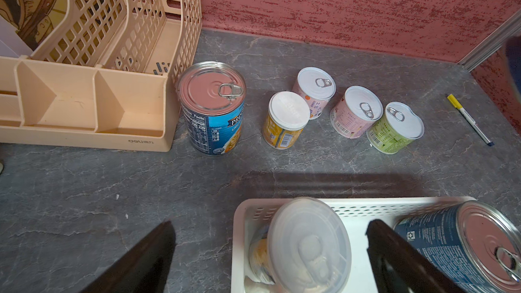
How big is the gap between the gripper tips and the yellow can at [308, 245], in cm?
7.3cm

